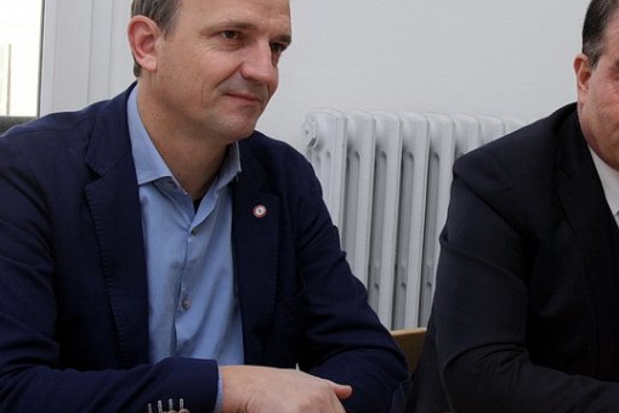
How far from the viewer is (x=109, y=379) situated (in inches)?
63.2

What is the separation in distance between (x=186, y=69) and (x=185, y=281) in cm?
32

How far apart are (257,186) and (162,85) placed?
227 mm

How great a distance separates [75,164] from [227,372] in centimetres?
39

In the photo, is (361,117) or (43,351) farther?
(361,117)

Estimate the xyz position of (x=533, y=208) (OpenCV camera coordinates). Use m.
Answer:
(0.39, 0.00, 2.09)

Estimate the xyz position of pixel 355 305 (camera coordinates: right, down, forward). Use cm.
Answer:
(8, 16, 198)

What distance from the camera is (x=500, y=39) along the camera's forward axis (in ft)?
12.1

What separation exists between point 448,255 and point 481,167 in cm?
18

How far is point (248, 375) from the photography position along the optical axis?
168cm

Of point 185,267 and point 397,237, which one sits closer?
point 185,267

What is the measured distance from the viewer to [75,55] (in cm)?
320

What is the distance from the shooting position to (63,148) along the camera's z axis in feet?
5.97

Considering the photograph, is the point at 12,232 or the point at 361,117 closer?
the point at 12,232

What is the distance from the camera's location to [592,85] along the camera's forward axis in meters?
2.14

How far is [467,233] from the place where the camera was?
2.08m

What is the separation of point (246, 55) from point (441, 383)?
705 mm

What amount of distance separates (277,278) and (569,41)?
7.11ft

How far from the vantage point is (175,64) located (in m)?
1.85

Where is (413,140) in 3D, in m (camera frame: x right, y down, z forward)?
(0.30, -0.19, 3.42)

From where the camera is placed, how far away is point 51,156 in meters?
1.80
